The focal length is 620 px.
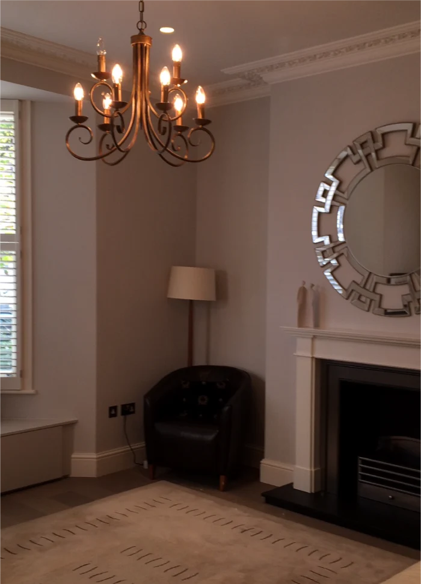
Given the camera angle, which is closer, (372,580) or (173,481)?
(372,580)

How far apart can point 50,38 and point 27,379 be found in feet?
7.69

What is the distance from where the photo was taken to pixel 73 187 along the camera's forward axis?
177 inches

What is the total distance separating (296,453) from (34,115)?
3.01 metres

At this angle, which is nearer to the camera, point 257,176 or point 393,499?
point 393,499

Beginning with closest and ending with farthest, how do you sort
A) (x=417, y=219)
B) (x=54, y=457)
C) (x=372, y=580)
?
(x=372, y=580), (x=417, y=219), (x=54, y=457)

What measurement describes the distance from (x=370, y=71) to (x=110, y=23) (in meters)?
1.62

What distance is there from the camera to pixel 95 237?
14.7 feet

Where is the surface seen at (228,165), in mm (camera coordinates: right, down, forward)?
(149, -1026, 5035)

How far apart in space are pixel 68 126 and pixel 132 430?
7.66 feet

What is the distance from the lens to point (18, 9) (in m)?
3.47

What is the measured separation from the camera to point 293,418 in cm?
431

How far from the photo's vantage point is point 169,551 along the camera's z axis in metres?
3.28

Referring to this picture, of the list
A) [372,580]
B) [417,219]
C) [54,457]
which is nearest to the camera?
[372,580]

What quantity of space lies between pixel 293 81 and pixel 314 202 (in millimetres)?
867

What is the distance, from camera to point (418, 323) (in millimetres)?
3658

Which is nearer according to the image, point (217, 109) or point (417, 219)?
point (417, 219)

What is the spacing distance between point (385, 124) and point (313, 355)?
59.8 inches

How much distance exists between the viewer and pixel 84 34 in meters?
3.87

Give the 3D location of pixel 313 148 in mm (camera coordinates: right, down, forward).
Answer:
(693, -966, 4168)

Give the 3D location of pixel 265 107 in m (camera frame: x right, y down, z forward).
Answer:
(0.42, -1.42, 4.75)

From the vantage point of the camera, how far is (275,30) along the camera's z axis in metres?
3.75

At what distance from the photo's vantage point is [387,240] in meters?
3.80
